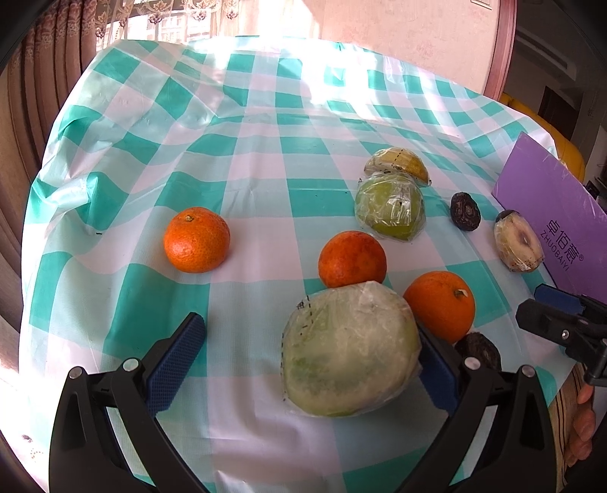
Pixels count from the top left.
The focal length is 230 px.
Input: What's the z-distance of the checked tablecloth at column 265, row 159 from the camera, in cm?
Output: 24.0 centimeters
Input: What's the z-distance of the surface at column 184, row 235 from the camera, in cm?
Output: 11.6 centimeters
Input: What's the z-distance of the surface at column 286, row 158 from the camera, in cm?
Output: 24.5 centimeters
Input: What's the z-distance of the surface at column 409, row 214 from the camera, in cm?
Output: 15.9 centimeters
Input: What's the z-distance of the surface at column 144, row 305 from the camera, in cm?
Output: 10.0 centimeters
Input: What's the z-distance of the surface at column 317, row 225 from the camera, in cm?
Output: 17.6 centimeters
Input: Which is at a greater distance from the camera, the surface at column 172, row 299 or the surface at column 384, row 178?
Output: the surface at column 384, row 178
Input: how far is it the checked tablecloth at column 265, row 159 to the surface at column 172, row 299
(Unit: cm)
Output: 18.0 centimeters
